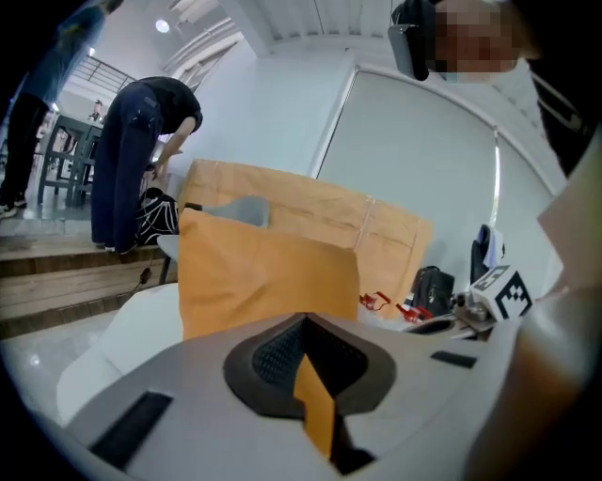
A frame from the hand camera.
Determine the distance from pixel (416, 135) to pixel (391, 128). Use centimetres. Digits only. 22.4
Depth of pixel (360, 138) from the viewer, in centimetres? Digits only. 96.3
What's the range from the camera to pixel (323, 166), in centimetres? Digits only. 104.5
closer one? pixel (391, 128) / pixel (179, 168) pixel (391, 128)
Find the depth of pixel (416, 135). Use centimetres. Digits only. 83.9
Estimate the camera's range to pixel (195, 187). Use centimetres. Digits only. 105.8
Please determine how far apart pixel (360, 138) and pixel (317, 181) are. Use centimetres. Digits only. 62.0
